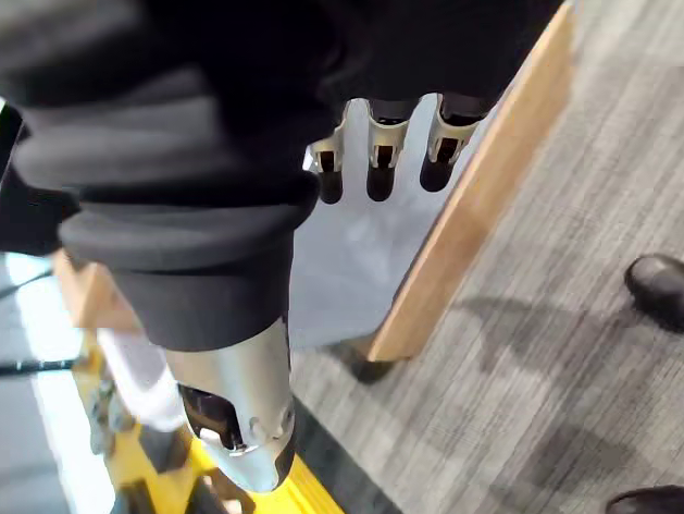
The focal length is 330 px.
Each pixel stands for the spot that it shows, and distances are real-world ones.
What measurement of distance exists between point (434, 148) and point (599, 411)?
0.559m

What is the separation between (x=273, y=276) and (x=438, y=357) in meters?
0.629

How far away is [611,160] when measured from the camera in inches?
21.10

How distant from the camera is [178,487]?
65.5cm

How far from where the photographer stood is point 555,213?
0.567 metres

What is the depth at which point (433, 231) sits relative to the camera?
529mm

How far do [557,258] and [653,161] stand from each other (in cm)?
18.9

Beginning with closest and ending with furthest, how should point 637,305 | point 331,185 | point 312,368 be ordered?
point 331,185
point 637,305
point 312,368

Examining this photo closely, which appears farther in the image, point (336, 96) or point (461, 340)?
point (461, 340)

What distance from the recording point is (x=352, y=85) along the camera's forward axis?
0.208 ft

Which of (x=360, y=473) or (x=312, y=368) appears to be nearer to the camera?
(x=360, y=473)

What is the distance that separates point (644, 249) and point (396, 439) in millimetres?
531

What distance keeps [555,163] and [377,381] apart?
1.733 ft

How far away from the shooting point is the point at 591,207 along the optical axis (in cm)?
54.1

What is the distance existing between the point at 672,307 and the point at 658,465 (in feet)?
0.713

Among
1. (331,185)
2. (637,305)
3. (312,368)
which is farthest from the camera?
(312,368)

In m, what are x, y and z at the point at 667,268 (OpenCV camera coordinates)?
(0.460, 0.016, 0.472)

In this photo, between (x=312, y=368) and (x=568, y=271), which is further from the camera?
(x=312, y=368)

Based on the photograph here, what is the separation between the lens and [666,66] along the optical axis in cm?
51.3

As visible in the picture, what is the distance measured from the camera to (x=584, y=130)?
564mm

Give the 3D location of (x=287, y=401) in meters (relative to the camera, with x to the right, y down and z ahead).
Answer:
(-0.016, 0.042, 0.094)

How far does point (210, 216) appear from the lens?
0.057 m

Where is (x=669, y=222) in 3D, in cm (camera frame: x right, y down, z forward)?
(47.0, -4.9, 48.2)
